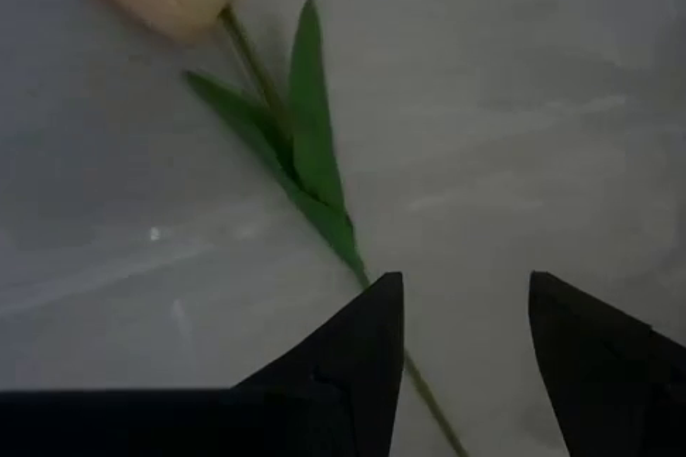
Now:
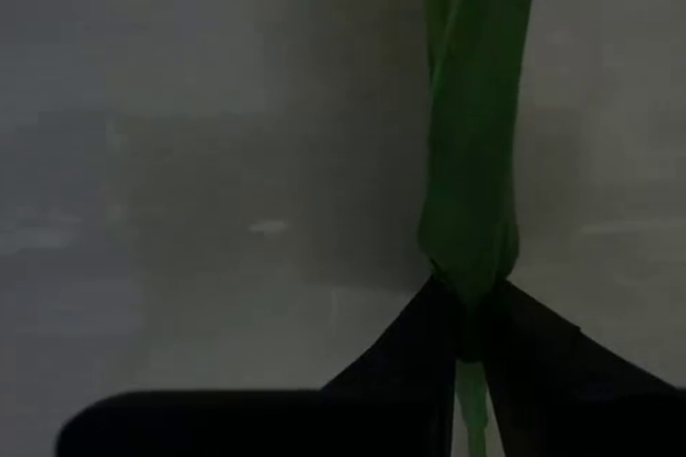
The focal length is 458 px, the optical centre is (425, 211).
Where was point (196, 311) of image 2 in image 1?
[201, 130]
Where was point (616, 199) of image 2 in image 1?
[429, 35]
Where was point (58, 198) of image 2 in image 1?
[100, 55]
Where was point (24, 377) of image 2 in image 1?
[85, 196]
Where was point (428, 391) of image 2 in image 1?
on the gripper
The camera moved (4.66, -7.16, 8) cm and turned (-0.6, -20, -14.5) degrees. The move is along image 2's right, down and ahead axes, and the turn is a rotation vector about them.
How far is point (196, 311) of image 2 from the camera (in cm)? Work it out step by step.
Match in image 1: (201, 130)
Lens distortion: small
Corrected for the turn = (201, 130) rotated by (0.6, 20, 14.5) degrees = (399, 103)
Shift in y = 103 - 311 = -208 px
Pixels from centre = 103 - 211 = -108 px
Depth = (focal length · move down - pixels from centre · move ahead) / shift = (458 · (-7.16) - (-108) · 8) / (-208) = (-3279.28 - (-864)) / (-208) = -2415.28 / (-208) = 11.6 cm
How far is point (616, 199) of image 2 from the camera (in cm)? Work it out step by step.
Match in image 1: (429, 35)
Lens distortion: small
Corrected for the turn = (429, 35) rotated by (0.6, 20, 14.5) degrees = (645, 43)
Shift in y = 43 - 199 = -156 px
Pixels from centre = 43 - 211 = -168 px
Depth = (focal length · move down - pixels from centre · move ahead) / shift = (458 · (-7.16) - (-168) · 8) / (-156) = (-3279.28 - (-1344)) / (-156) = -1935.28 / (-156) = 12.4 cm
